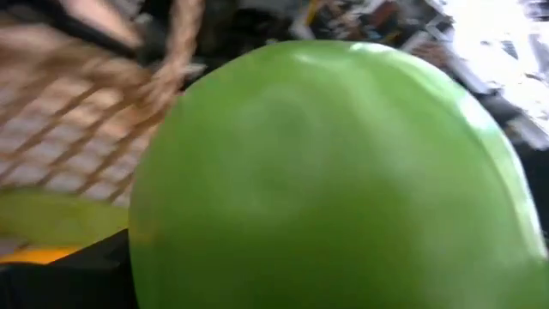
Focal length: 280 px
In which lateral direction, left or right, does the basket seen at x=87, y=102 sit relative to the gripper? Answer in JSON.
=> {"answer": "left"}
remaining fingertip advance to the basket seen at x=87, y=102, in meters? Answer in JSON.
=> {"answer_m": 0.082}
